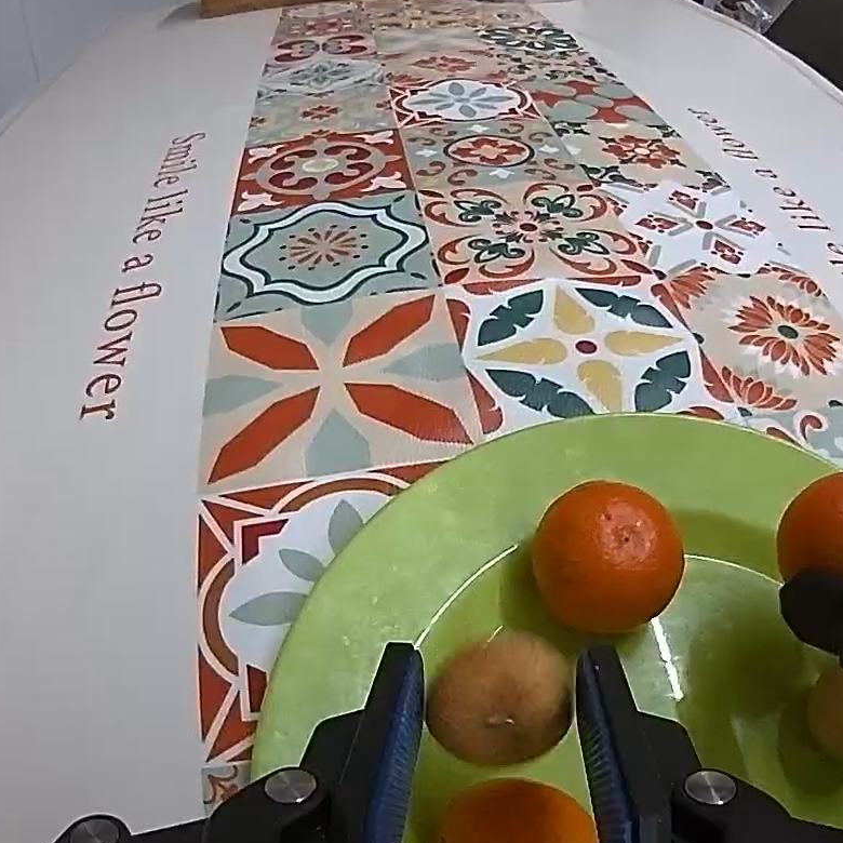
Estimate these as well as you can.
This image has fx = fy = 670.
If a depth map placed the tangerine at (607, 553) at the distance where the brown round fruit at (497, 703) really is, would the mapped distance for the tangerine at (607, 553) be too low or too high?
too low
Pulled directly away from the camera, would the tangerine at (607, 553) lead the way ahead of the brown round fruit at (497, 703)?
yes
